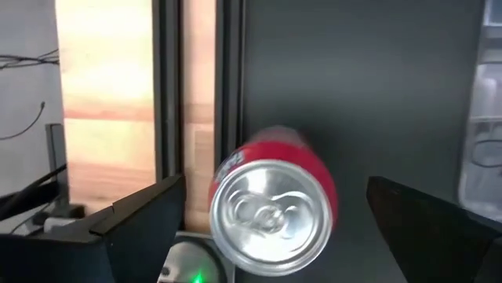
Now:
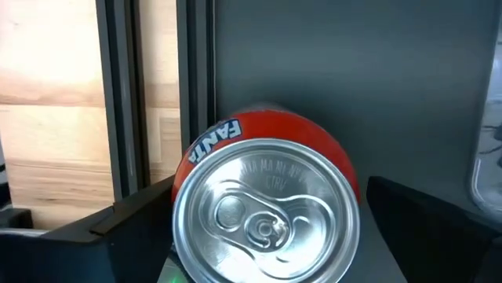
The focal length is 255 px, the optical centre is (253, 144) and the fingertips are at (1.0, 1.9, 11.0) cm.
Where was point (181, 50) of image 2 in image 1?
[217, 76]
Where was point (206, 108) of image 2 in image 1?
[235, 125]
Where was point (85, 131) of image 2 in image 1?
[135, 141]
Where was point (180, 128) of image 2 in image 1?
[213, 141]
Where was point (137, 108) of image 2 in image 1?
[178, 124]
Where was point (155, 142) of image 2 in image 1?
[191, 151]
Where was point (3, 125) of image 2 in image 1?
[69, 135]
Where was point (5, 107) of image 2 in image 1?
[71, 120]
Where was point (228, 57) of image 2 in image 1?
[254, 82]
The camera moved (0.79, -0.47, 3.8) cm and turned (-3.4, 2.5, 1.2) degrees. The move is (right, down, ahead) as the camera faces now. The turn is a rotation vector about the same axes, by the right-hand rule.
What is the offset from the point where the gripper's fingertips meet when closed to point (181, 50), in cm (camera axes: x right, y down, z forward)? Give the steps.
In image 1: (217, 76)
Lens distortion: small
Without the rotation = (217, 76) rotated by (3.4, -2.5, -1.2) degrees = (203, 60)
Disparity in x = 203 - 181 = 22 px
Pixels from centre = 203 - 253 = -50 px
Depth = (focal length * move right - pixels from centre * move ahead) / disparity = (255 * 0.79 - (-50) * 3.8) / 22 = (201.45 - (-190)) / 22 = 391.45 / 22 = 17.8 cm
Right of the camera = (x - centre x) * depth / focal length = (181 - 253) * 17.8 / 255 = -5.0 cm
Down from the camera = (y - centre y) * depth / focal length = (50 - 144) * 17.8 / 255 = -6.6 cm
From the fingertips = (right, down, depth) - fingertips = (-5.0, -6.6, 17.8) - (1.0, 1.9, 11.0) = (-6.0, -8.5, 6.8) cm
Between the fingers? no
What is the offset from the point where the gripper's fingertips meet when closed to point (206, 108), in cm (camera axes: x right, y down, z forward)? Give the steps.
In image 1: (235, 125)
Lens distortion: small
Without the rotation = (235, 125) rotated by (3.4, -2.5, -1.2) degrees = (223, 110)
Disparity in x = 223 - 206 = 17 px
Pixels from centre = 223 - 253 = -30 px
Depth = (focal length * move right - pixels from centre * move ahead) / disparity = (255 * 0.79 - (-30) * 3.8) / 17 = (201.45 - (-114)) / 17 = 315.45 / 17 = 18.6 cm
Right of the camera = (x - centre x) * depth / focal length = (206 - 253) * 18.6 / 255 = -3.4 cm
Down from the camera = (y - centre y) * depth / focal length = (108 - 144) * 18.6 / 255 = -2.6 cm
From the fingertips = (right, down, depth) - fingertips = (-3.4, -2.6, 18.6) - (1.0, 1.9, 11.0) = (-4.4, -4.5, 7.6) cm
Between the fingers? no
